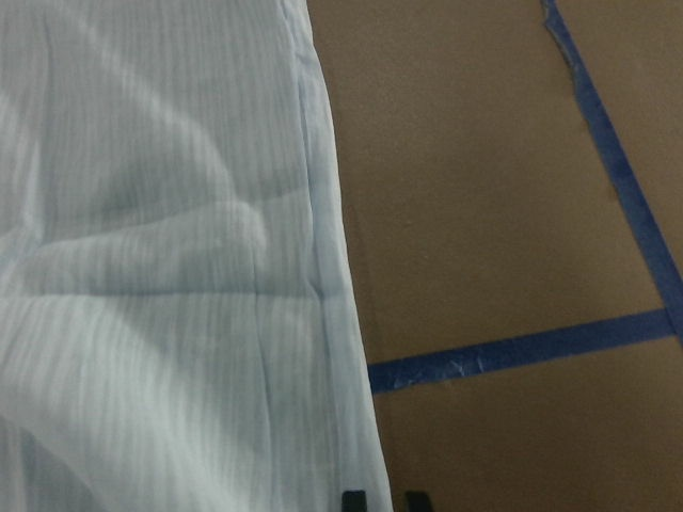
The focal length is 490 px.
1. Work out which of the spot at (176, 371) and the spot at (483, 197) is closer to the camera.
spot at (176, 371)
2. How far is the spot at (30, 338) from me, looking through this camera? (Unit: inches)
6.5
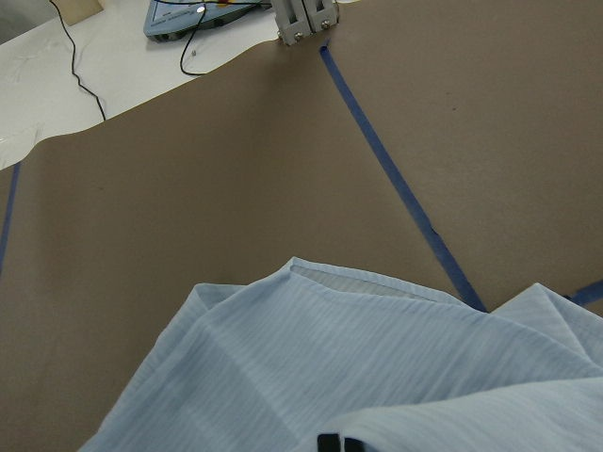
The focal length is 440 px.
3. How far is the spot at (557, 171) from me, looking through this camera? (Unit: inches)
12.3
